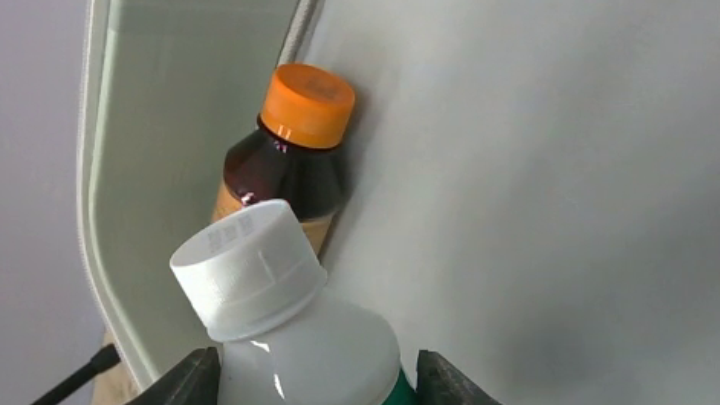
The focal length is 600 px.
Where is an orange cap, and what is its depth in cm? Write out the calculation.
Location: (309, 101)
Opposite edges: (268, 92), (347, 119)
Size in pixels = sqrt((347 - 268)**2 + (119 - 92)**2) = 83 px
True size ~ 2.8 cm
Distance = focal length * true size / size in pixels = 600 * 2.8 / 83 = 20.2 cm
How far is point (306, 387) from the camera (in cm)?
12.5
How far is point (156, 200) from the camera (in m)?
0.247
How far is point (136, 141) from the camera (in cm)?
22.2
